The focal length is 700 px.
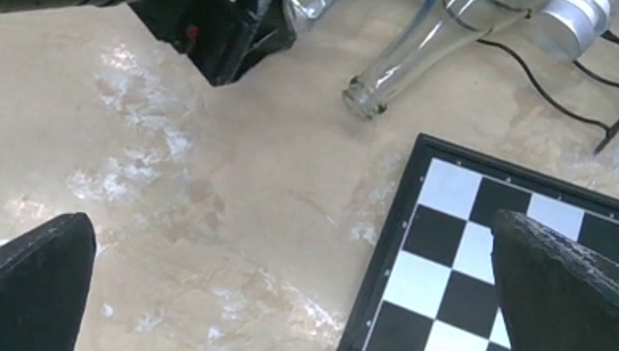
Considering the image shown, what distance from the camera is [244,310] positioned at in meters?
0.479

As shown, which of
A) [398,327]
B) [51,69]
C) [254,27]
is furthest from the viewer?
[51,69]

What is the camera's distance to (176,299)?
0.483 metres

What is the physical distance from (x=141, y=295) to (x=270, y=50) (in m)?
0.193

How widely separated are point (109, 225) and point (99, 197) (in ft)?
0.079

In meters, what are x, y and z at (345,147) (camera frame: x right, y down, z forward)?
(0.026, -0.021, 0.519)

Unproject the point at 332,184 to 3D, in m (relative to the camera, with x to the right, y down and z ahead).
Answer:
(0.017, 0.006, 0.509)

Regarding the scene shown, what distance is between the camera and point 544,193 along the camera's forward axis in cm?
47.8

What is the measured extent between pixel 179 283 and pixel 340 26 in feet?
0.782

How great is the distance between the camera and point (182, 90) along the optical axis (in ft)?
1.780

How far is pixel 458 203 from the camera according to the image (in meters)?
0.479

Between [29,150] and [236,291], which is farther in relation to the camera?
[29,150]

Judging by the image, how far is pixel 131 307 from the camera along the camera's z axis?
483 millimetres

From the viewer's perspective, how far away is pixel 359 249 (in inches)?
19.31

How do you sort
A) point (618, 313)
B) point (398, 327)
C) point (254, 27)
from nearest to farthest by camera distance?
point (618, 313)
point (254, 27)
point (398, 327)

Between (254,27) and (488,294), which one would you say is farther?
(488,294)

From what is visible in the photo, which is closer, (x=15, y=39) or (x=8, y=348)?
(x=8, y=348)

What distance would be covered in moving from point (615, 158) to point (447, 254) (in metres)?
0.151

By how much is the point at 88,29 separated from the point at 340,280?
29.4cm

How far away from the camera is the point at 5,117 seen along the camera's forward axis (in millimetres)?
541

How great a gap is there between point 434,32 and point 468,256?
15.7cm

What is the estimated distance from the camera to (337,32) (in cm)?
55.5

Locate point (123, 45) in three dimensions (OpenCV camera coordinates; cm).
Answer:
(-15.2, -10.7, 56.0)
